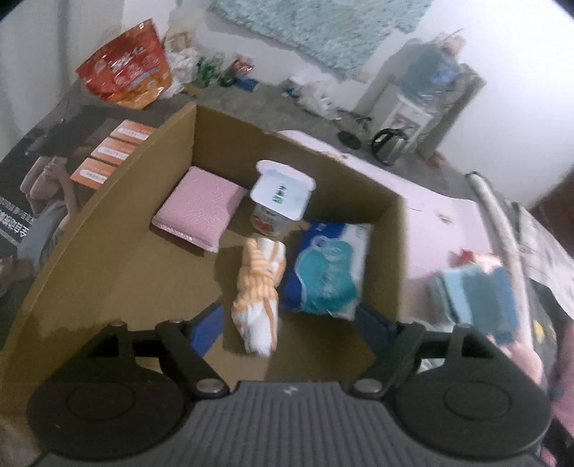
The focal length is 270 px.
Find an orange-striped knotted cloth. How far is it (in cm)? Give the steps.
Location: (260, 287)
Edge pixels: (236, 294), (278, 298)
Span in the image = √((278 - 236)² + (298 - 294)²) = 42 px
Physical span ≈ 4.4 cm
Depth = focal length · physical span / span in the image = 270 · 4.4 / 42 = 28.3 cm
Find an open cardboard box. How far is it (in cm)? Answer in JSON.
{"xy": [90, 230], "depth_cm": 17.6}
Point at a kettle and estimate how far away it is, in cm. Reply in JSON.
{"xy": [389, 146], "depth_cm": 135.5}
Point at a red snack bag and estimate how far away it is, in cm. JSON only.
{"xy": [126, 77], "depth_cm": 84.7}
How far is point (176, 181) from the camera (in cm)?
32.3
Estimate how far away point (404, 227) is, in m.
0.284
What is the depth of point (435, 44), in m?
1.021
